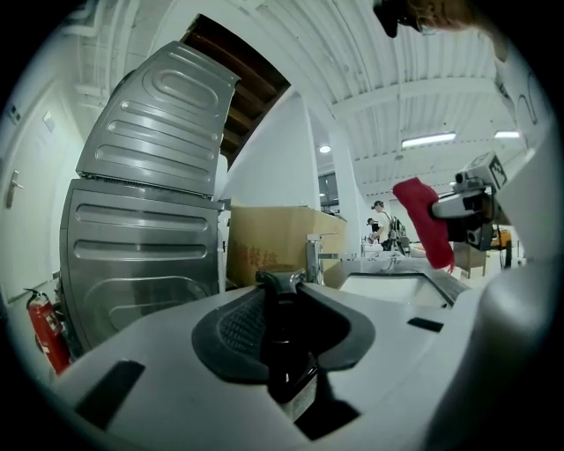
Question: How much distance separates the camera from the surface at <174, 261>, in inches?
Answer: Approx. 13.3 in

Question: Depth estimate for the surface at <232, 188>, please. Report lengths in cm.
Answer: Approx. 193.5 cm

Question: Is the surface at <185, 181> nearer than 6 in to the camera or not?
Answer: No

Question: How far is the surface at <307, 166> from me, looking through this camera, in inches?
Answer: Approx. 45.1 in

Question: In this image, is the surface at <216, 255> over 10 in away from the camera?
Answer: Yes

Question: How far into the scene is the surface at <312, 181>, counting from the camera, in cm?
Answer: Approx. 110.2 cm

